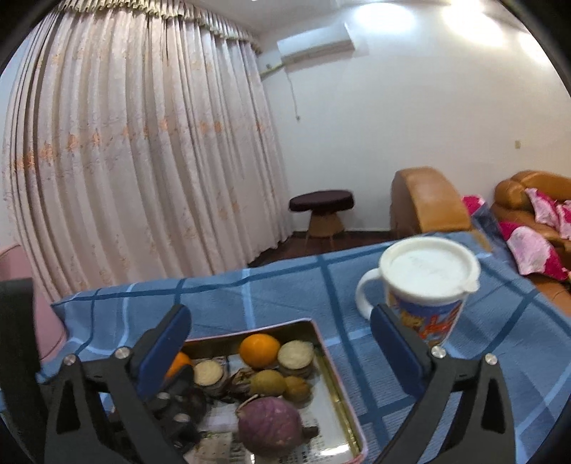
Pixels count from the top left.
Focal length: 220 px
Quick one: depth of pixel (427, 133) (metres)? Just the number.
1.611
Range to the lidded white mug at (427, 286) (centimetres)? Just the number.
14.2
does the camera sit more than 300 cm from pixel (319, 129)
No.
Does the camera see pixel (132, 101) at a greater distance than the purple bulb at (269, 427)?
Yes.
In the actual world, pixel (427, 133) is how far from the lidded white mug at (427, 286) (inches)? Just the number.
91.1
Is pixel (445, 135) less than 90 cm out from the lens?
No.
